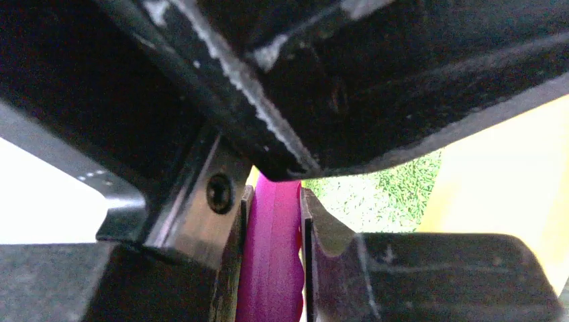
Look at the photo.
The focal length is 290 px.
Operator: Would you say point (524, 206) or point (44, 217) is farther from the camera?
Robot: point (44, 217)
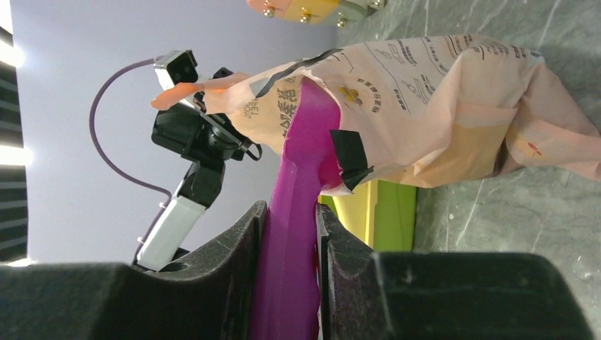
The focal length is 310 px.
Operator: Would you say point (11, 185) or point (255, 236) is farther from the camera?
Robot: point (11, 185)
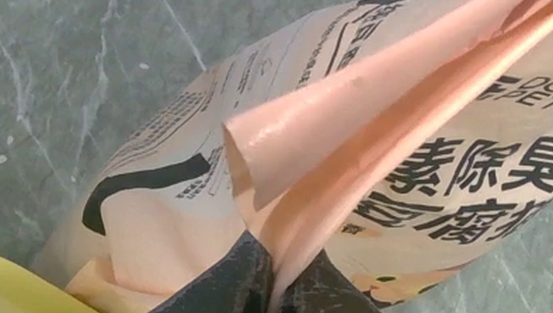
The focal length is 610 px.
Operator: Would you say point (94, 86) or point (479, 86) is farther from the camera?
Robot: point (94, 86)
